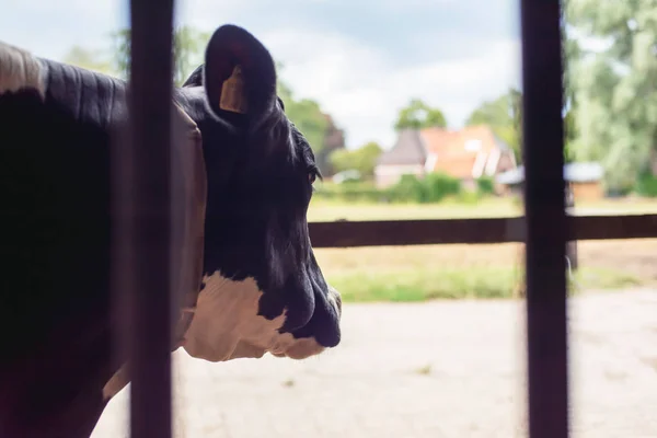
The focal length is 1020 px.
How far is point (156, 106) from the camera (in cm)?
121.0
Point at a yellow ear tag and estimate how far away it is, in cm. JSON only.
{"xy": [234, 93], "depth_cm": 155.3}
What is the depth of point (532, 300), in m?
1.256
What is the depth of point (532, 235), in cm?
125.2
